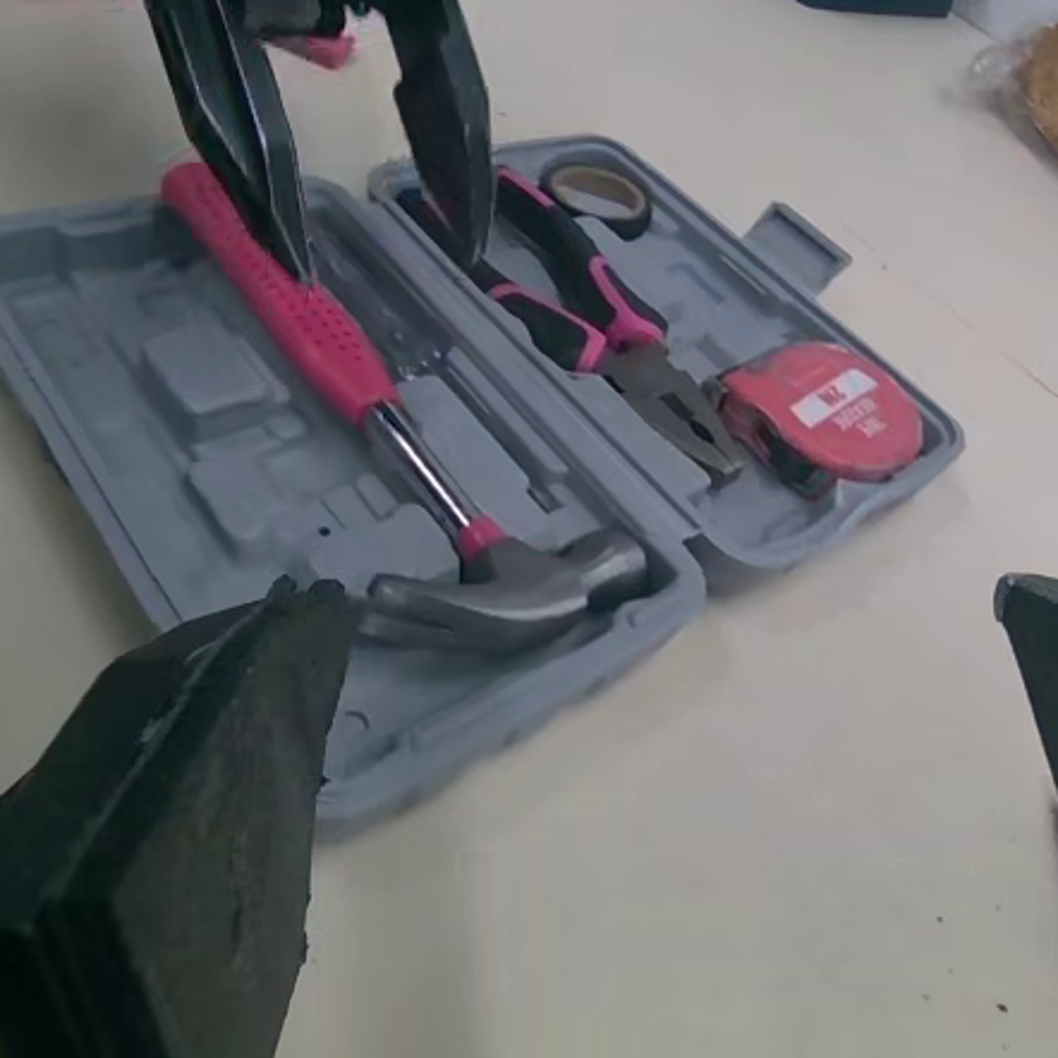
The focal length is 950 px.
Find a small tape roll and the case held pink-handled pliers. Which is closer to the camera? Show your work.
Small tape roll: at (594, 183), depth ≈ 39.2 cm
Case held pink-handled pliers: at (616, 329), depth ≈ 31.3 cm
Comparison: 31.3 < 39.2
Closer to the camera: case held pink-handled pliers
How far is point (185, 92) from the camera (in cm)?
22.6
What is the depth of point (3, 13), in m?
0.376
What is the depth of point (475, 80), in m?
0.260
